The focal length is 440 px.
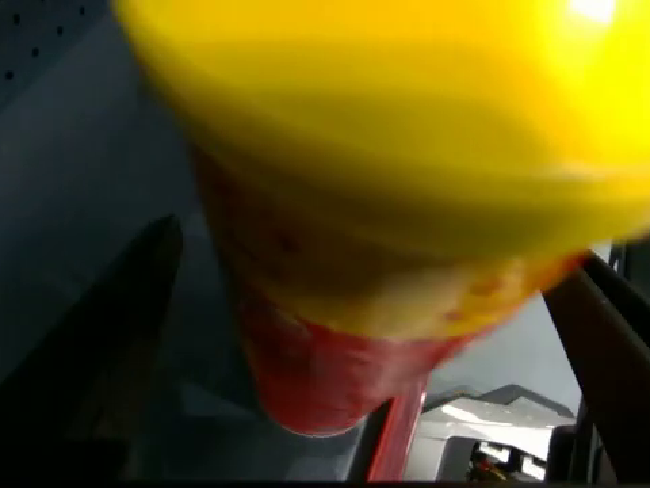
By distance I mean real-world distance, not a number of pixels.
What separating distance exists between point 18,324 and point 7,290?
0.020 m

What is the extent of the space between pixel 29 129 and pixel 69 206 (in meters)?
0.066

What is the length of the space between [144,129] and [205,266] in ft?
0.347

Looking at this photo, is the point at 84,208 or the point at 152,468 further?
the point at 84,208

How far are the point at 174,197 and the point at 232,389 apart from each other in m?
0.116

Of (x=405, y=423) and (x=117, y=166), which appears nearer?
(x=405, y=423)

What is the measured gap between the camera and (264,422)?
20.5 cm

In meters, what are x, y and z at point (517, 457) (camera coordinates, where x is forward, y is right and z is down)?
(0.951, 0.416, 0.461)

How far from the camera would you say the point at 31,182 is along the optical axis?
25.6 cm

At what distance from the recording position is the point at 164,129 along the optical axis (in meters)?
0.283

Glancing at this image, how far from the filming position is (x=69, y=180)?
0.259 meters

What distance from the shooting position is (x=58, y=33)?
1.020 ft

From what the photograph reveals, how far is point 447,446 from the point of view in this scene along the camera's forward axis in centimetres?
88.0

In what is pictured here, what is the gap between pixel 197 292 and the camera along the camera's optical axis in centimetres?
23.3

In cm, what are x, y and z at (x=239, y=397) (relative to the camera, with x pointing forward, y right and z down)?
(20.9, -4.1, 7.3)

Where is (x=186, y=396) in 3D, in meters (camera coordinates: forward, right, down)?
(0.208, -0.065, 0.072)

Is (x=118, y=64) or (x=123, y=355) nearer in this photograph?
(x=123, y=355)

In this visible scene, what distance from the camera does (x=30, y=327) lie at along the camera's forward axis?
21.8 cm

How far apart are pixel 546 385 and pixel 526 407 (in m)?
0.169

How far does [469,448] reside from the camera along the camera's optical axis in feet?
2.906

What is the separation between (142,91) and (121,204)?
3.52 inches

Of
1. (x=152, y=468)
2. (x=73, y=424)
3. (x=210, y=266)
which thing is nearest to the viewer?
(x=73, y=424)

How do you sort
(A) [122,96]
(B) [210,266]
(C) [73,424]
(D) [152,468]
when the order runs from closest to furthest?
(C) [73,424] < (D) [152,468] < (B) [210,266] < (A) [122,96]
